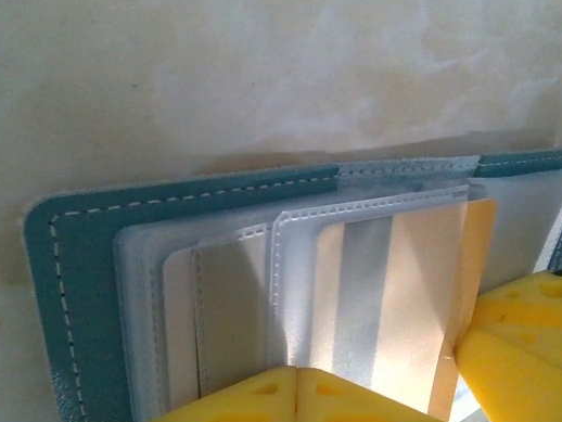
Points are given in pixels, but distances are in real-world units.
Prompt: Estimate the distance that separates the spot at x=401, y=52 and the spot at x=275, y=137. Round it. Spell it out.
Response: Four centimetres

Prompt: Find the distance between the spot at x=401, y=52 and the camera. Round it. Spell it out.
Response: Nine centimetres

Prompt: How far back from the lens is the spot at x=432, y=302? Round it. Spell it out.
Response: Eleven centimetres

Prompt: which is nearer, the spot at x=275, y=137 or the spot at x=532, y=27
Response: The spot at x=275, y=137

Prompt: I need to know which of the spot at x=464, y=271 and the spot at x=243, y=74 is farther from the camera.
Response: The spot at x=464, y=271

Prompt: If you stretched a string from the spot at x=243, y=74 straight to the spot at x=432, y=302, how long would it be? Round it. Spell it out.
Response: Seven centimetres

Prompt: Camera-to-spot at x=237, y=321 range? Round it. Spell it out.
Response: Eight centimetres

